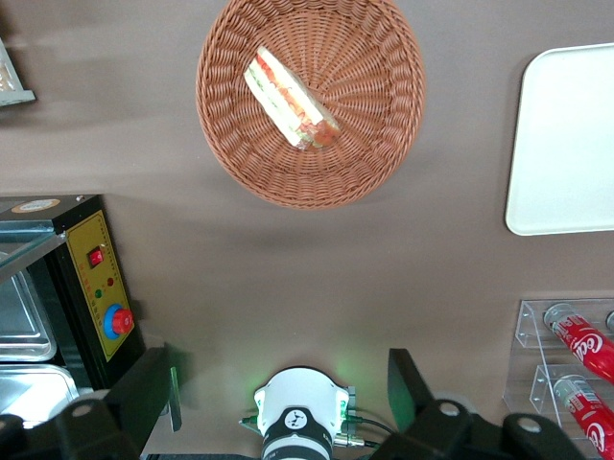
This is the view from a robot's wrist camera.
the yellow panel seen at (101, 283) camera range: 600 mm
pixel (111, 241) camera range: 636 mm
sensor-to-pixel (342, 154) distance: 548 mm
